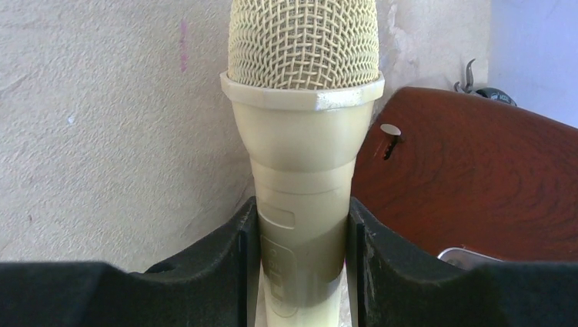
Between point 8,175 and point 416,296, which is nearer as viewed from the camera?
point 416,296

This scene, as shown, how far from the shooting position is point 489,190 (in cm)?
13.5

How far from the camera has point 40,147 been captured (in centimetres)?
10.6

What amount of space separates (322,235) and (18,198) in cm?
9.5

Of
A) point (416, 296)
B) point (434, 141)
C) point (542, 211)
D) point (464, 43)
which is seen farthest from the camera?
point (464, 43)

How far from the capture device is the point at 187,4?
4.79 inches

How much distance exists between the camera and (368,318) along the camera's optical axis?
96 millimetres

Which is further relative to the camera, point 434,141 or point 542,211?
point 434,141

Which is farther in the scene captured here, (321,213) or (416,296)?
(321,213)

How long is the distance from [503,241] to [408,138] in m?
0.067

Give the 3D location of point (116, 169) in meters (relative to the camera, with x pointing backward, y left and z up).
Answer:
(-0.120, 0.060, -0.002)

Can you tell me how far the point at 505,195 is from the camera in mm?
132

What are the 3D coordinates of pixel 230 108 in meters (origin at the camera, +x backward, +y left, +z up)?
(-0.140, 0.024, 0.022)

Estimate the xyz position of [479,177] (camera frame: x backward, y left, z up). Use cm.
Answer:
(-14.0, -8.3, -0.6)

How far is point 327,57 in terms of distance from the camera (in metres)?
0.073

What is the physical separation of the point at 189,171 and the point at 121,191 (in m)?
0.025

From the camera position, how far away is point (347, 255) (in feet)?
0.439

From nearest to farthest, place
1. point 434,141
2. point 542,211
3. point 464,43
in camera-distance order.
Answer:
point 542,211
point 434,141
point 464,43

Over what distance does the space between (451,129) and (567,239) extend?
67 mm

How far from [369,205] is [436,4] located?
13.4 centimetres

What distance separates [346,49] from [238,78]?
0.088ft

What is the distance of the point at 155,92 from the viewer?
4.81 inches

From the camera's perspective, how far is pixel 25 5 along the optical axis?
0.098 m
